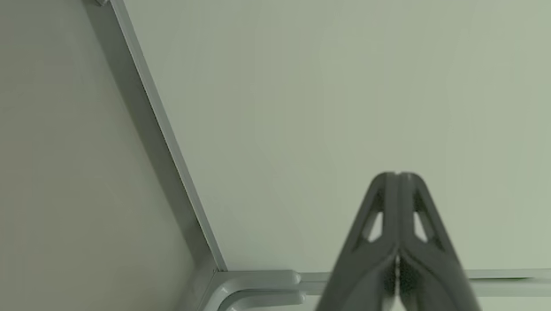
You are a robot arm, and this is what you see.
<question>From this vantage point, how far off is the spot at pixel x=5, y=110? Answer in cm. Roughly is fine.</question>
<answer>about 62 cm</answer>
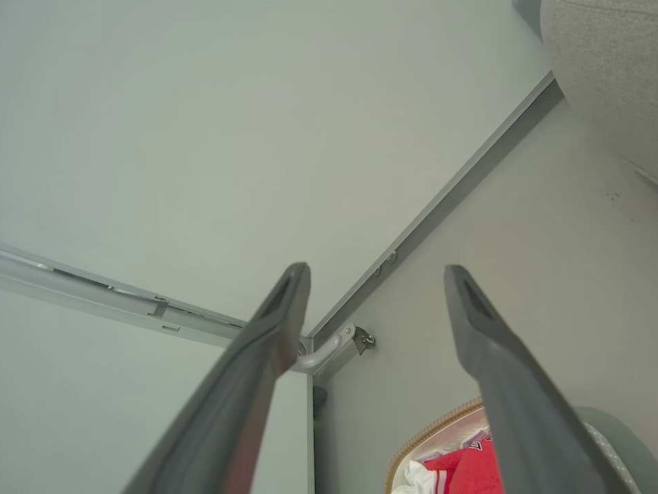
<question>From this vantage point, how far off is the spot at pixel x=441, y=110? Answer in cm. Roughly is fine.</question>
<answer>about 63 cm</answer>
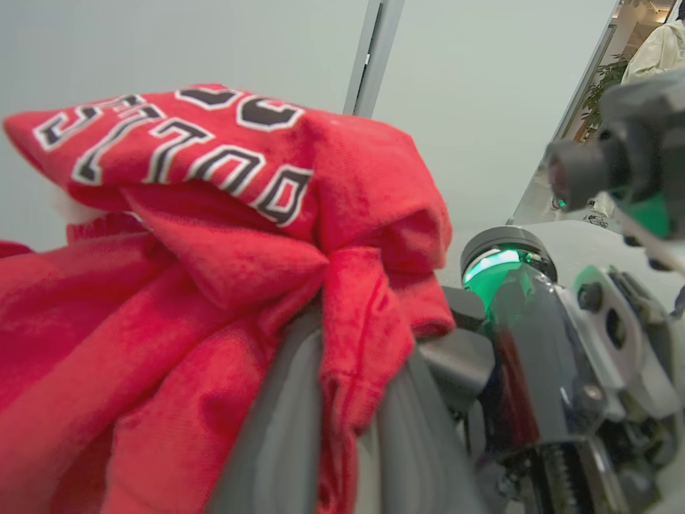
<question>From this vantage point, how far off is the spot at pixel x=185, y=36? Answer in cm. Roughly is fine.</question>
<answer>about 49 cm</answer>
